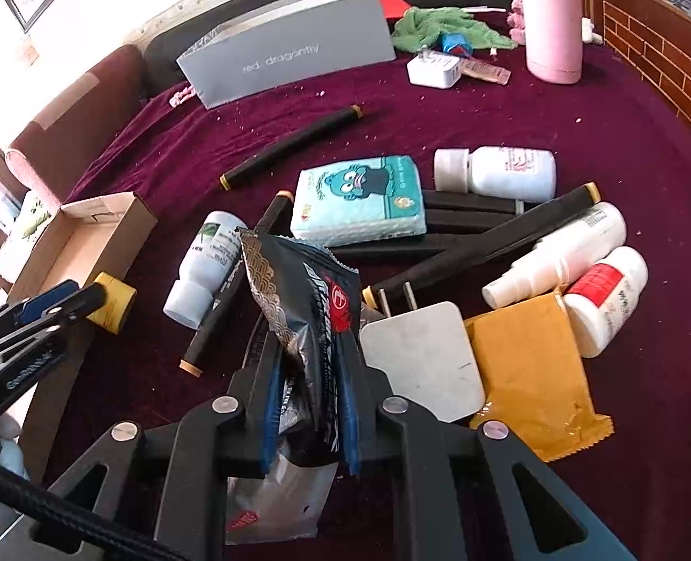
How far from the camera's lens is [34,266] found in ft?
0.888

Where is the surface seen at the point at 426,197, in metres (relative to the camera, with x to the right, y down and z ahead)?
(0.050, -0.050, 0.192)

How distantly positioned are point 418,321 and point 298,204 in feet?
0.331

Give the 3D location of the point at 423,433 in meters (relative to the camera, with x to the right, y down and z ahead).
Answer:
(0.019, 0.036, 0.070)

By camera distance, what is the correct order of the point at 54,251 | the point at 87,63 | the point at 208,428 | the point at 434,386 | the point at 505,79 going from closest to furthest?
the point at 208,428
the point at 434,386
the point at 505,79
the point at 54,251
the point at 87,63

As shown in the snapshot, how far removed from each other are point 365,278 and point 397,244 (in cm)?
2.7

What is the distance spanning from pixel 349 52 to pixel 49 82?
2.463 m

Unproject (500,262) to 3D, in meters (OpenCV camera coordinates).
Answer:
(0.088, -0.009, 0.171)

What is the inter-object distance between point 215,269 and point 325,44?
1.022 ft

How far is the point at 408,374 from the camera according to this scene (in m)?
0.132

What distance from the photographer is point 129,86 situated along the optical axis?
118.0 centimetres

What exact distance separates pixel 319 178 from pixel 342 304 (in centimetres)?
10.7

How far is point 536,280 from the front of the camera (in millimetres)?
142

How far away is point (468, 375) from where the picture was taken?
0.411 ft

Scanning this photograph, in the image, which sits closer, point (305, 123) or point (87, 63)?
point (305, 123)

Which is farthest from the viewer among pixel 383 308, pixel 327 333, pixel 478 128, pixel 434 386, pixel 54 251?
pixel 54 251

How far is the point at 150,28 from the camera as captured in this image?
3.738ft

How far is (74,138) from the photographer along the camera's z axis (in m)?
0.954

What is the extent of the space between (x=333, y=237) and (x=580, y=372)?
14.4cm

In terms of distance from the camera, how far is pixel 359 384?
88 mm

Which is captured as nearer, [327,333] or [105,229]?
[327,333]

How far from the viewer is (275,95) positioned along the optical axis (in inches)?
14.29

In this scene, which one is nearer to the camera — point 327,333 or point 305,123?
point 327,333
